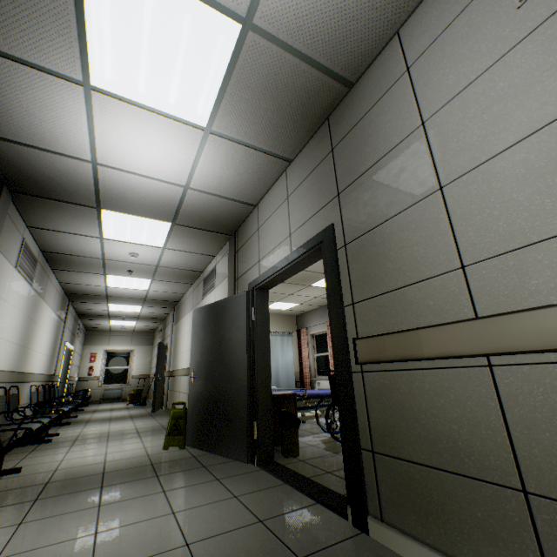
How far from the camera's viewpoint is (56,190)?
353cm

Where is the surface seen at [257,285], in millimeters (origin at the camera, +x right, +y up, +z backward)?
(-285, -99, -3725)

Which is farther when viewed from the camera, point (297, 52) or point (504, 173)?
point (297, 52)

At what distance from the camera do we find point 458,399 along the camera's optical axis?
1.39m

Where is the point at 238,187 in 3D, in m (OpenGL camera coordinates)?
(-0.52, 1.19, -3.64)

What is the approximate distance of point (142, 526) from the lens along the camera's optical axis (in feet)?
6.39

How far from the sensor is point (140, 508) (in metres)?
2.22

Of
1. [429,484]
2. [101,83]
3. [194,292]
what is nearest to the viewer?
[429,484]

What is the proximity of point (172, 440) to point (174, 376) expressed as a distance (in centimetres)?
418

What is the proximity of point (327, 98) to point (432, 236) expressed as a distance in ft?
5.56

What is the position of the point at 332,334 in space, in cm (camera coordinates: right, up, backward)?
(44, -45, -224)

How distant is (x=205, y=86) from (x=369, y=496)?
329 cm

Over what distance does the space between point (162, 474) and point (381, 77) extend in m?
4.25

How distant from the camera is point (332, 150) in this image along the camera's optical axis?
8.50 feet

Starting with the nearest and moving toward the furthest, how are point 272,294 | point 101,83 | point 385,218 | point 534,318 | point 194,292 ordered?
point 534,318, point 385,218, point 101,83, point 194,292, point 272,294

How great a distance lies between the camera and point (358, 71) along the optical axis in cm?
229

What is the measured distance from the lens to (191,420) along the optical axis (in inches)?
161

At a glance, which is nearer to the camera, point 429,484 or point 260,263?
point 429,484

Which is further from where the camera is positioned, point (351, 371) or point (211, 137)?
point (211, 137)

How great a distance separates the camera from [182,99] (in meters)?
2.45

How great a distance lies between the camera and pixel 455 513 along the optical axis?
4.40 ft

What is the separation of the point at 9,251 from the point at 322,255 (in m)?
4.32

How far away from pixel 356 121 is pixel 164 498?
360cm
